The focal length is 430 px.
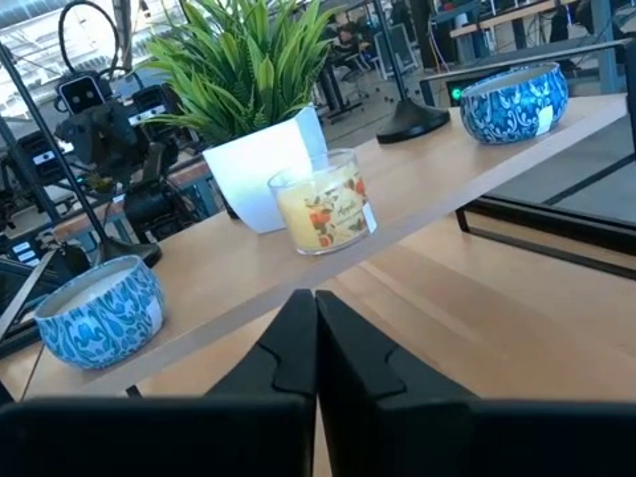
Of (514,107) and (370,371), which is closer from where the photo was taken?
(370,371)

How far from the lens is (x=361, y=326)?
0.276 ft

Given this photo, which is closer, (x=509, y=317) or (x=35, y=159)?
(x=509, y=317)

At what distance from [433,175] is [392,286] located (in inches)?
7.78

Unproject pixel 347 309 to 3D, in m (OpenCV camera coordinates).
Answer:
(0.006, 0.015, 0.095)

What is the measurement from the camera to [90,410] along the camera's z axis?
0.033m

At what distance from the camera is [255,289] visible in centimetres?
22.7

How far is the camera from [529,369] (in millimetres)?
312

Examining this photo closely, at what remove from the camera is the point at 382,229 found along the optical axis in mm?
242

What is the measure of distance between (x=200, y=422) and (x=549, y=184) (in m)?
2.773

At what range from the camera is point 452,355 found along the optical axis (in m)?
0.347

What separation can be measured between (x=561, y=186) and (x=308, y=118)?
250.7cm

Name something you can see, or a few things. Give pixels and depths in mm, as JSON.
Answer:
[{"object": "yellow candle", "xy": [319, 199], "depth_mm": 221}]

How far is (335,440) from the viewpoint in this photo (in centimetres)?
8.3

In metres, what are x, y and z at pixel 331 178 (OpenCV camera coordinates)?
(0.007, -0.030, 0.219)

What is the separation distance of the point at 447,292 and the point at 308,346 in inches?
14.74

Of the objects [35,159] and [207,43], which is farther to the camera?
[35,159]

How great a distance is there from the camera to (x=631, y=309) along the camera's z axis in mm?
332
